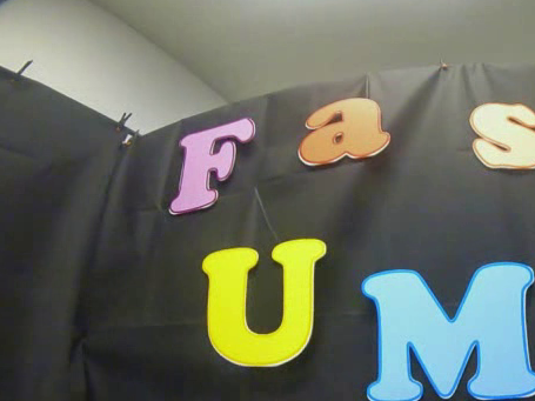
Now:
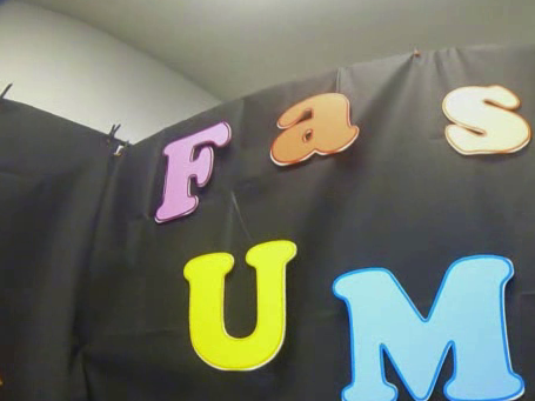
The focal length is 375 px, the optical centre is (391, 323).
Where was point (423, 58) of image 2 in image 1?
[451, 71]
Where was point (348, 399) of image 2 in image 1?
[373, 395]
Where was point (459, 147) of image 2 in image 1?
[485, 160]
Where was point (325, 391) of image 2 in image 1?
[349, 387]
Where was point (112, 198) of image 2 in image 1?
[121, 186]
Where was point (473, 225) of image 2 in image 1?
[496, 233]
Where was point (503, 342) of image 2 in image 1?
[523, 343]
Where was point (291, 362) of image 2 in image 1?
[313, 359]
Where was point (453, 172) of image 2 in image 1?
[478, 183]
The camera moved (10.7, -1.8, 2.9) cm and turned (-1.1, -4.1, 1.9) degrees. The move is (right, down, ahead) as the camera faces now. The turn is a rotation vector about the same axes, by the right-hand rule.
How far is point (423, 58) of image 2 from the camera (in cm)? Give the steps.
Same point in image 1: (451, 71)
Lens distortion: too large to triangulate
Estimated depth ≈ 75.7 cm
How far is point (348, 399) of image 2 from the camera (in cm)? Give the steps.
Same point in image 1: (373, 395)
Lens distortion: too large to triangulate
Estimated depth ≈ 72.0 cm
